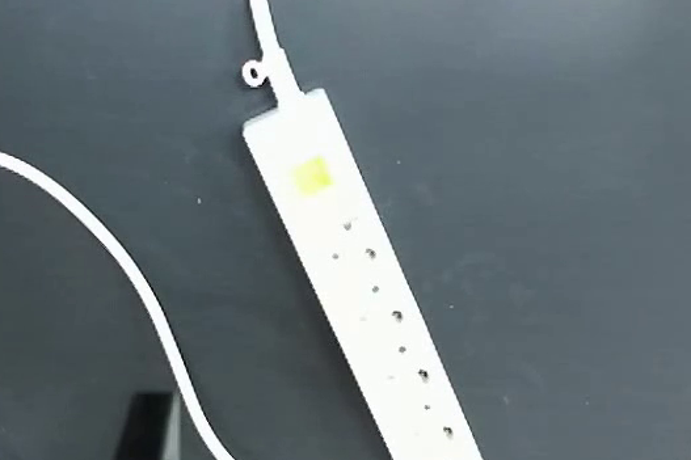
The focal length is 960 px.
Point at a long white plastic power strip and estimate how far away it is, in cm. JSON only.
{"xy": [298, 142], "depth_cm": 53.2}
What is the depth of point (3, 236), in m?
0.58
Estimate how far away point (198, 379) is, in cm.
61.4
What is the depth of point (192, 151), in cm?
56.7
